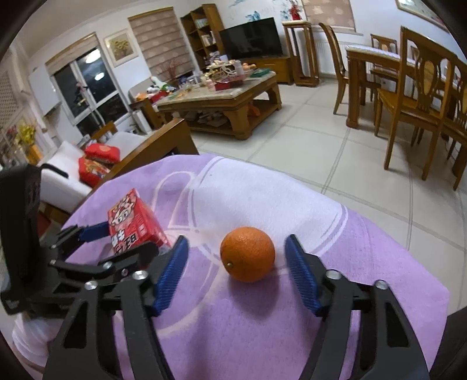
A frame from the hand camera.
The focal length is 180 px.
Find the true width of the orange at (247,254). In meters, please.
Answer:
I'd say 0.04 meters.
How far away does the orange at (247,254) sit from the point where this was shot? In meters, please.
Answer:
It's roughly 0.10 meters from the lens.
